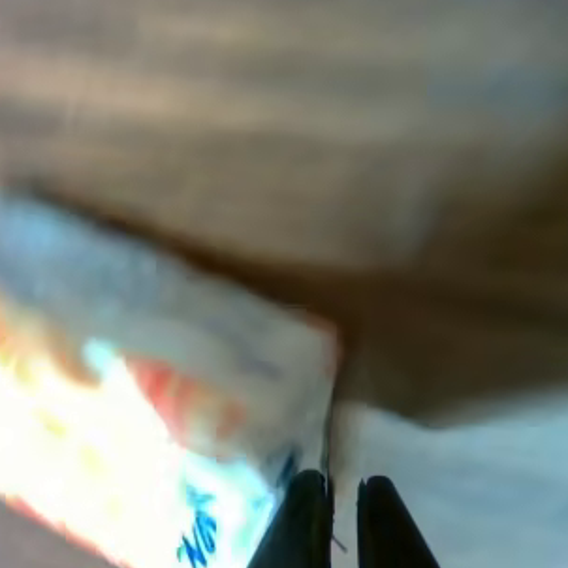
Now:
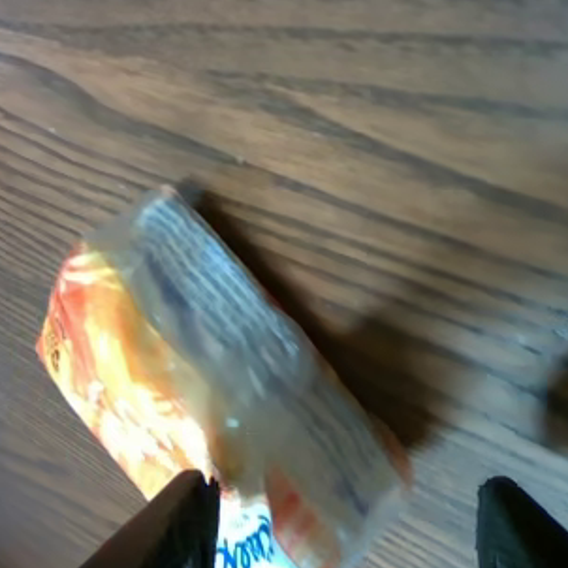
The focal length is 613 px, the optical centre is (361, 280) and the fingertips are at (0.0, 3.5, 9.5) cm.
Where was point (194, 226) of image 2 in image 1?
[23, 210]
